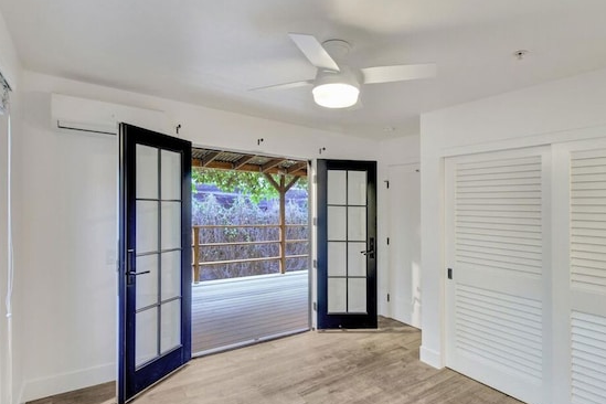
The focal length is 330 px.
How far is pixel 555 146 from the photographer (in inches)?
94.9

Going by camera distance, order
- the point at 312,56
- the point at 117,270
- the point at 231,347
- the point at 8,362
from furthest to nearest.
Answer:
the point at 231,347 → the point at 117,270 → the point at 8,362 → the point at 312,56

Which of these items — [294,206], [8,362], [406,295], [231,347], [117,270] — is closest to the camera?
[8,362]

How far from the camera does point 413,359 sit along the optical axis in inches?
129

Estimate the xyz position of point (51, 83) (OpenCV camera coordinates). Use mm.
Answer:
(-1945, -915, 2666)

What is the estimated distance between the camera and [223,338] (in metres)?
3.94

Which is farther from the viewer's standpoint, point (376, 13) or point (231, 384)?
point (231, 384)

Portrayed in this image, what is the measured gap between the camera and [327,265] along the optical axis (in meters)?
4.15

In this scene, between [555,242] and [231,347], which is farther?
[231,347]

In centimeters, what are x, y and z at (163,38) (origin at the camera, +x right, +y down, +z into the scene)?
(-82, -96, 202)

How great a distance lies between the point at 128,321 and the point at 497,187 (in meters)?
3.18

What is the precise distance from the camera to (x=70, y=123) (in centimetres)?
261

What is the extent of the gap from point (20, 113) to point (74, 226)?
2.96ft

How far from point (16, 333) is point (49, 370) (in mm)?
484

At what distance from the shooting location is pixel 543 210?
248 cm

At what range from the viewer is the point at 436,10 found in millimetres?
1656

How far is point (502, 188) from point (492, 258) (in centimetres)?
61

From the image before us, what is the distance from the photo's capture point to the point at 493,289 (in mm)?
2784

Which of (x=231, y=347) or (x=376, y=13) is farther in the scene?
(x=231, y=347)

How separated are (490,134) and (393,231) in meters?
2.07

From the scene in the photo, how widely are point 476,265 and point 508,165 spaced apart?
3.00 feet

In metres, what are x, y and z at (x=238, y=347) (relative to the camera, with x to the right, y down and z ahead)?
(-0.70, 1.61, 3.64)

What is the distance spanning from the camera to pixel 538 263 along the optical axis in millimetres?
2511
